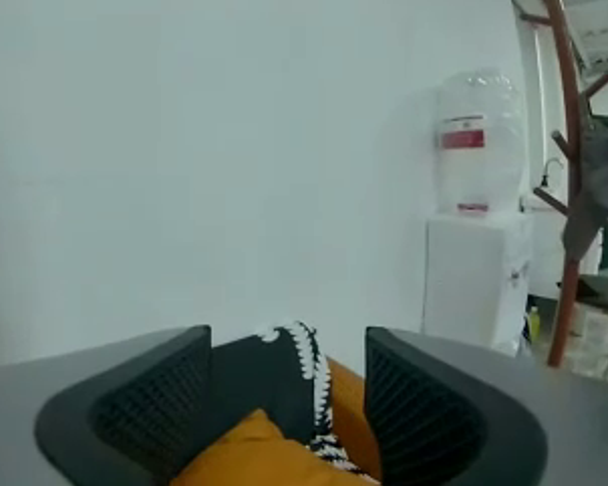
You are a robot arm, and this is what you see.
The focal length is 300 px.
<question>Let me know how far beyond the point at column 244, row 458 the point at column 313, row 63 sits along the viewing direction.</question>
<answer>The point at column 313, row 63 is 16.8 cm farther back.</answer>
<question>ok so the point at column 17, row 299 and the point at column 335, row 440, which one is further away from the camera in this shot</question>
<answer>The point at column 335, row 440 is deeper.</answer>
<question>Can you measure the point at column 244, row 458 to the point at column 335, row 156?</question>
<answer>Looks like 68.0 cm.</answer>
